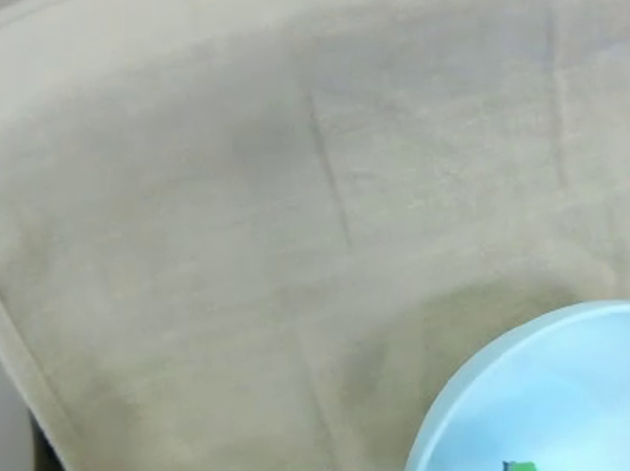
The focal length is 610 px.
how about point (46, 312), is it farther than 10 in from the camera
no
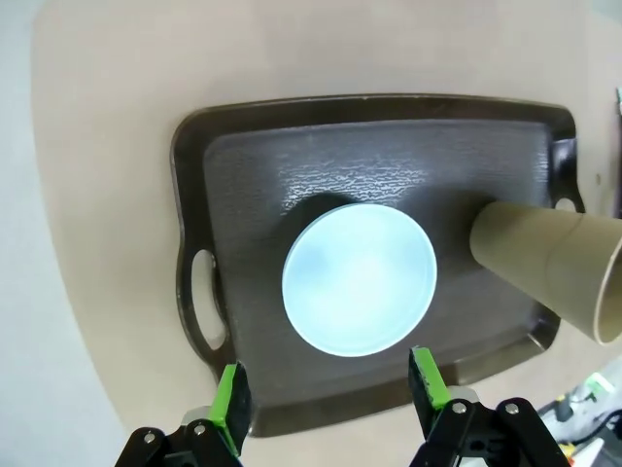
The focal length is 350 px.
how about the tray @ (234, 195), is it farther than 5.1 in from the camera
yes
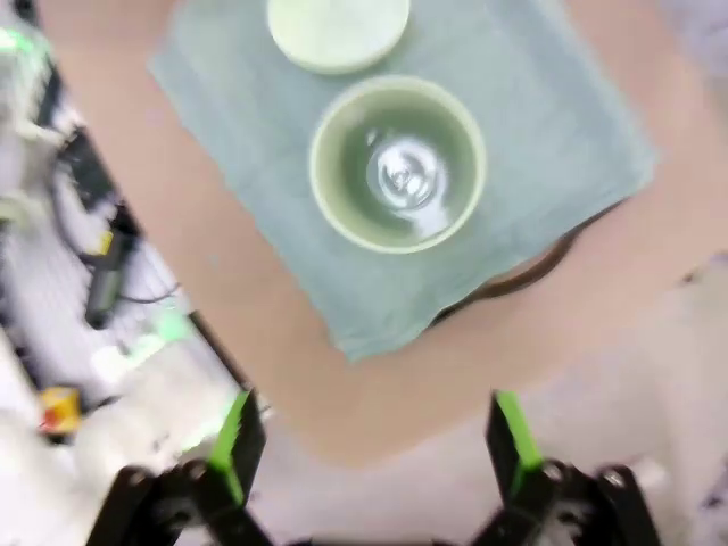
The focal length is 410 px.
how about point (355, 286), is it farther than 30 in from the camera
no
